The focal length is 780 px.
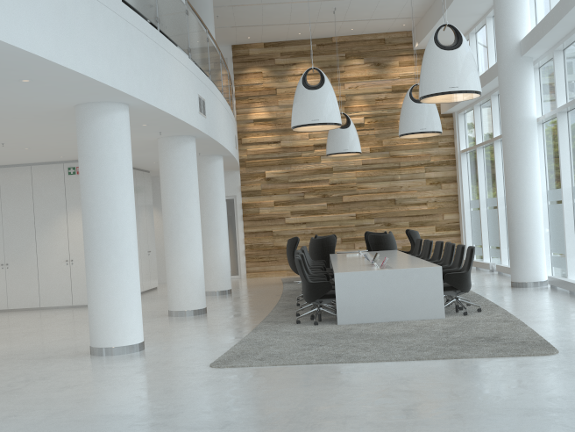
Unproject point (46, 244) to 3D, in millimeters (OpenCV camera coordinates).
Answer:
(-5071, 602, 16460)

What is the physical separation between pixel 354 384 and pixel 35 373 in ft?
12.4

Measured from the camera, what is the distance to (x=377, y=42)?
22083mm

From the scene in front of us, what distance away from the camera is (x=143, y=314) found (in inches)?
555

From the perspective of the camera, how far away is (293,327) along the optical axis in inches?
430

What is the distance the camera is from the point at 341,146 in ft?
61.8

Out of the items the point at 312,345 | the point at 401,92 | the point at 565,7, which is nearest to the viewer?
the point at 312,345

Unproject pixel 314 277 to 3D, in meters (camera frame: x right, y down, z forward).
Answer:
(0.41, 0.94, 11.85)

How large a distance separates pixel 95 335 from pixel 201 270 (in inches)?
161

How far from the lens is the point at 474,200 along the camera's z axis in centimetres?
2106

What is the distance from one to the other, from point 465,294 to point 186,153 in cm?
552

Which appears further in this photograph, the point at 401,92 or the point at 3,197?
the point at 401,92

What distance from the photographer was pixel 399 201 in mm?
21972

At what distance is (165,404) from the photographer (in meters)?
6.61

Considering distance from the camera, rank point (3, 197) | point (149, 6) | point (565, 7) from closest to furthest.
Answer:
point (149, 6)
point (565, 7)
point (3, 197)

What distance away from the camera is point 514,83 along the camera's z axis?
47.4 ft

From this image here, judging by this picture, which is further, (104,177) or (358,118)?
(358,118)

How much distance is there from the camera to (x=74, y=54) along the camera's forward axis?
25.3 feet

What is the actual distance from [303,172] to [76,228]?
25.4ft

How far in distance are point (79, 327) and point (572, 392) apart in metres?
8.85

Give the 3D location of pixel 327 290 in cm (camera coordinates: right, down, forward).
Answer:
(57, 105, 1100)

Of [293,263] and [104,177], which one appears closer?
[104,177]

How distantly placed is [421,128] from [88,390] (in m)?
9.75
